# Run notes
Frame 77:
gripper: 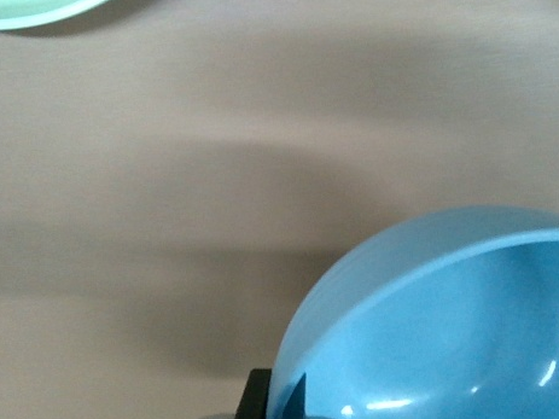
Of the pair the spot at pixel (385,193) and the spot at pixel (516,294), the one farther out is the spot at pixel (385,193).
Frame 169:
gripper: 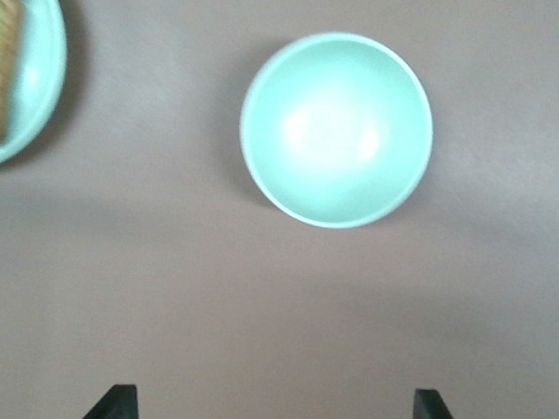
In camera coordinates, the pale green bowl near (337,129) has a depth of 378 mm.
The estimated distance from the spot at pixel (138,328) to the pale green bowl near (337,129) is 243 mm.
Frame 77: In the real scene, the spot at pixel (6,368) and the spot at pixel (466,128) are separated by 271 mm, point to point.
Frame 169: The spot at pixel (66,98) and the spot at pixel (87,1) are 75 mm apart.
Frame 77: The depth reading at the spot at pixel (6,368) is 257 mm.
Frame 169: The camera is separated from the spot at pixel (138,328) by 415 mm.
